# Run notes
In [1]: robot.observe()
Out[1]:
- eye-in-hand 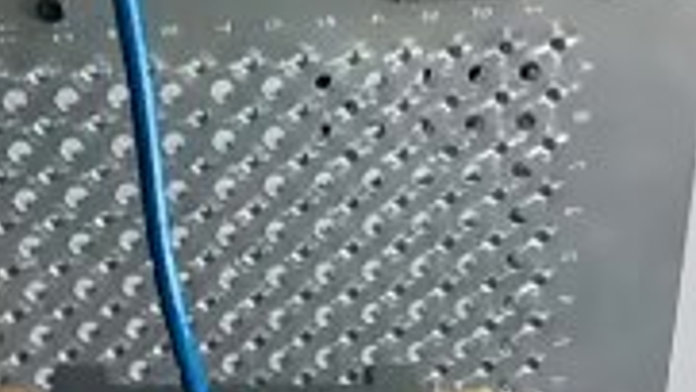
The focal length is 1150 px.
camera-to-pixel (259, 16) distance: 442 millimeters
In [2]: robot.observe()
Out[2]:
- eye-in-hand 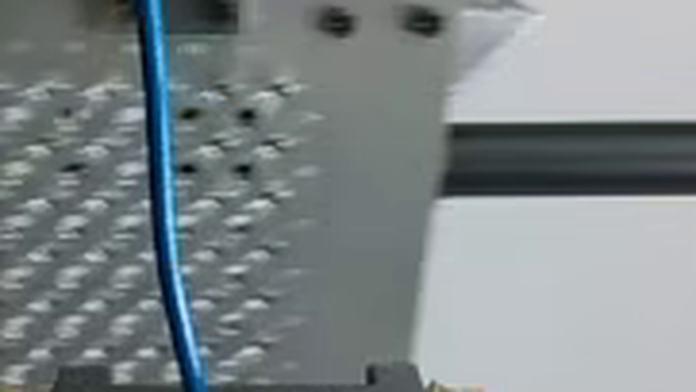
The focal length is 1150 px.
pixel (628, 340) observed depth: 511 millimeters
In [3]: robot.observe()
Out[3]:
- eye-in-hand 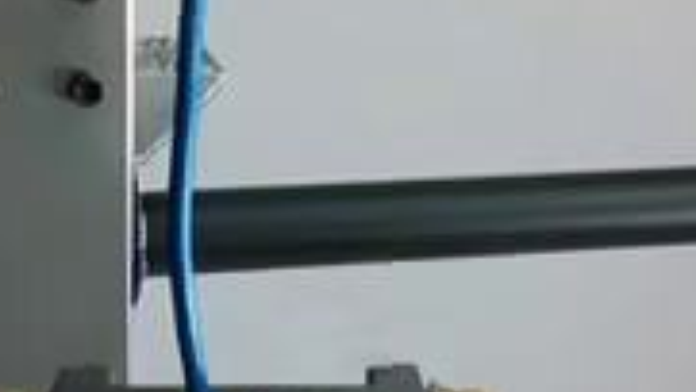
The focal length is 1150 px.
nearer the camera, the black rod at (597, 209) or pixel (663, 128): the black rod at (597, 209)
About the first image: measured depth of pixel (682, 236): 504 millimeters
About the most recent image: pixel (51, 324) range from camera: 357 millimeters
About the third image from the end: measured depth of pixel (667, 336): 519 millimeters
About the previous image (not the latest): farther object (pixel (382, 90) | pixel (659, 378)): pixel (659, 378)
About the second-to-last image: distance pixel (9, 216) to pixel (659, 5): 250 millimeters
